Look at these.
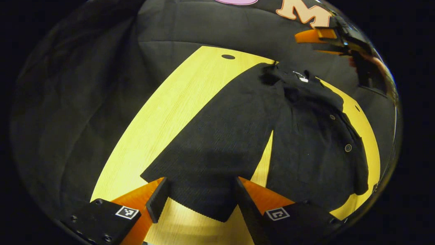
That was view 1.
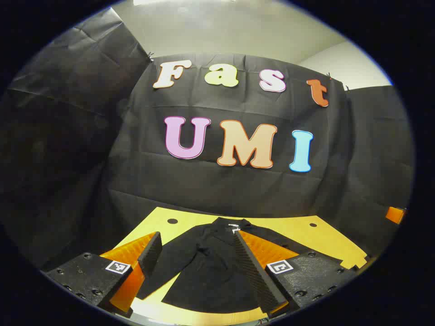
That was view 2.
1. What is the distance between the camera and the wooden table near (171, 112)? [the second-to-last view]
roughly 21.4 cm
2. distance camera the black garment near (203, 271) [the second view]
roughly 31.6 cm
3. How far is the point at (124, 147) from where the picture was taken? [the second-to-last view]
roughly 15.3 cm
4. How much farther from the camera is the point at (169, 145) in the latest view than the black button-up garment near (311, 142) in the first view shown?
66.3 cm
